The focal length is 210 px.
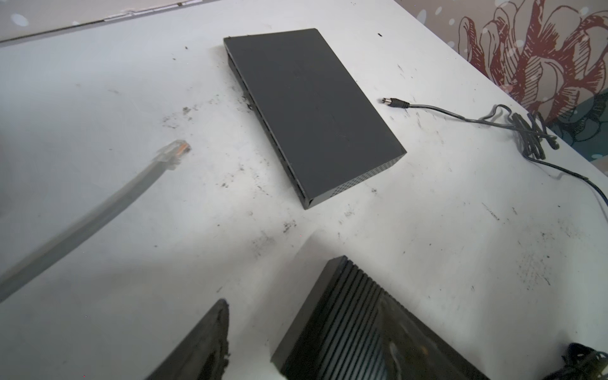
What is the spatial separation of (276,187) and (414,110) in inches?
7.56

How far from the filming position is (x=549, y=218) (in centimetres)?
23.1

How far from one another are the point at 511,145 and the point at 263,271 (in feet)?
1.093

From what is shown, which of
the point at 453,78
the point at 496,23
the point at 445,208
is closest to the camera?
the point at 445,208

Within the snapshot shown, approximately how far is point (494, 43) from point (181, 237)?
52.5cm

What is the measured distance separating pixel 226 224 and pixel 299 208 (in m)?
0.055

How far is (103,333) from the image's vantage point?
11.2 centimetres

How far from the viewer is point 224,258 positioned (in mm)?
140

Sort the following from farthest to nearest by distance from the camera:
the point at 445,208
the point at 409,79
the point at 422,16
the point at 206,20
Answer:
the point at 422,16 > the point at 409,79 > the point at 206,20 > the point at 445,208

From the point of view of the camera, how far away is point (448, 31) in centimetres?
39.4

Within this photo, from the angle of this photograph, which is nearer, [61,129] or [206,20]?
[61,129]

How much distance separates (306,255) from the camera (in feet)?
0.505

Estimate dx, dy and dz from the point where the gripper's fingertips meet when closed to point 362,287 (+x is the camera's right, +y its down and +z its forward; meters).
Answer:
(0.036, 0.005, 0.032)

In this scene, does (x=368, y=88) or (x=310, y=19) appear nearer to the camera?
(x=368, y=88)

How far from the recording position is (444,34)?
39.9cm

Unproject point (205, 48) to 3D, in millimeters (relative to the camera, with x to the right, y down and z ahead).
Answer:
(-97, -128, 214)

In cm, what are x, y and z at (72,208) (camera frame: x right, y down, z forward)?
(-14.2, 1.3, 13.2)

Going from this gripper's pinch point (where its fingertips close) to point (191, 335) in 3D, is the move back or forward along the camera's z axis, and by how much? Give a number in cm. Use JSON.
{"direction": "back", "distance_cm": 2.2}

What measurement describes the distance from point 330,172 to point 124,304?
0.146 metres

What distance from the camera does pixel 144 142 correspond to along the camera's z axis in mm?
160

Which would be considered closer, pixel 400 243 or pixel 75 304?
pixel 75 304

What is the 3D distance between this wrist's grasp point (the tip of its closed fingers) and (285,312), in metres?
0.050

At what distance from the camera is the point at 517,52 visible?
1.132 ft

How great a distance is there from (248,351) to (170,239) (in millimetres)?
80

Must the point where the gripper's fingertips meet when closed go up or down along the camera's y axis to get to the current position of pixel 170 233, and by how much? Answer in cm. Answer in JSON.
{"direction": "up", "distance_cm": 2.2}

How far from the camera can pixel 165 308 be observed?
123 mm

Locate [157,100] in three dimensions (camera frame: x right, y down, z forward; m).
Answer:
(-0.120, -0.066, 0.177)
